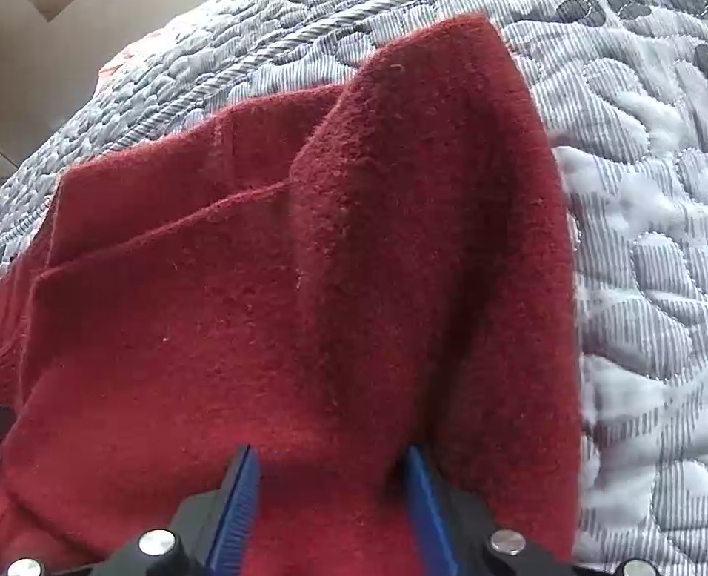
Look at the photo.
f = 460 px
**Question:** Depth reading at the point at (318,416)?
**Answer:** 12.5 centimetres

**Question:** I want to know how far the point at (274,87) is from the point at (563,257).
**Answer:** 16.3 centimetres

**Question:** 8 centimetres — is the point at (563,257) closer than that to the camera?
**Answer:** no

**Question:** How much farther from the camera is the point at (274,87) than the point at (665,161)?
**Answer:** 9.3 centimetres

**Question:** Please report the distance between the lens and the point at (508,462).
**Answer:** 9.8 centimetres

